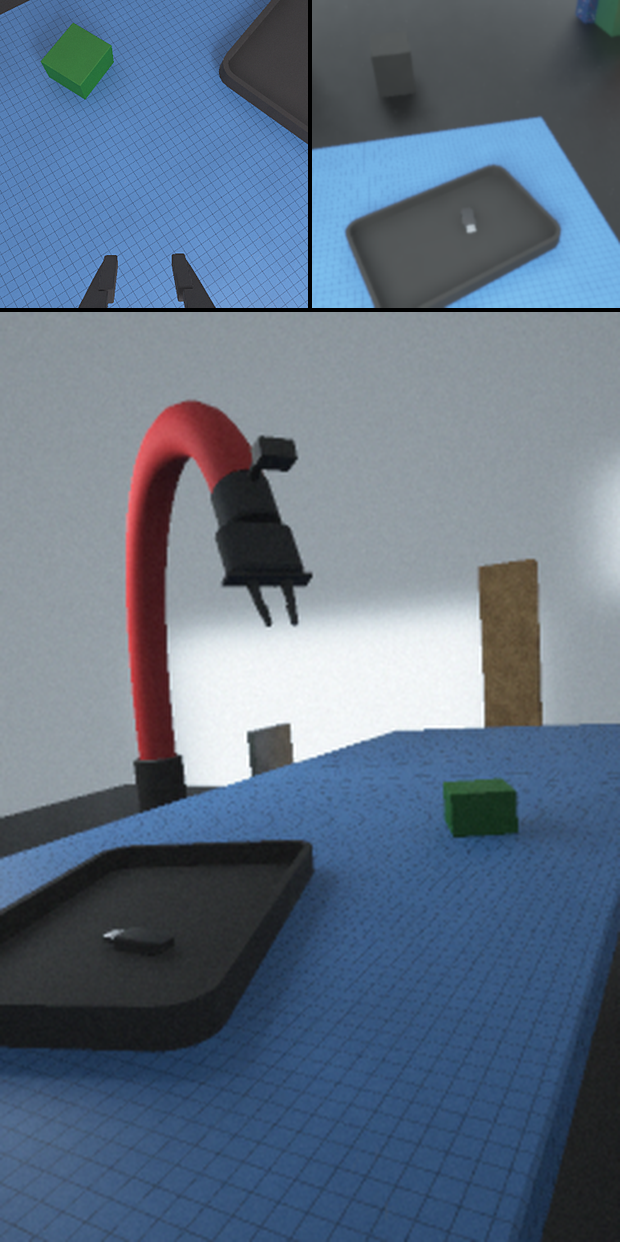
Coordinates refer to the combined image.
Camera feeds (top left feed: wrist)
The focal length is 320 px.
From where this photo was taken, how far away is point (43, 283)? Approx. 346mm
How far is the block at (79, 60) located from the tray at (296, 70)? Approx. 283mm
Quick one: depth of the block at (79, 60)? Approx. 374mm
Looking at this photo, what's the depth of the tray at (296, 70)? Approx. 427mm
what is distance between point (219, 173) and point (104, 189) Approx. 140mm
From the viewpoint of this shot, is point (104, 189) under 500mm away? Yes or no? Yes
Could you estimate how far point (285, 175) is from the camera? Approx. 393mm
closest to cam between point (112, 112) and point (163, 306)? Point (163, 306)
